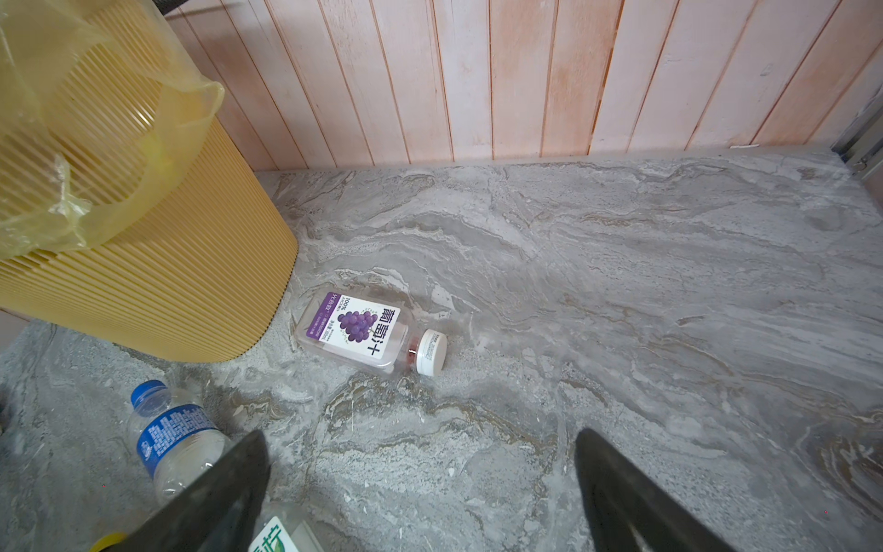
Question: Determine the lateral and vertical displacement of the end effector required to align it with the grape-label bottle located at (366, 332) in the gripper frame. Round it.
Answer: Left: 2 inches, down: 4 inches

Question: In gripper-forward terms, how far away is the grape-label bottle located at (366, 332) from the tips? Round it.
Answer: 7 inches

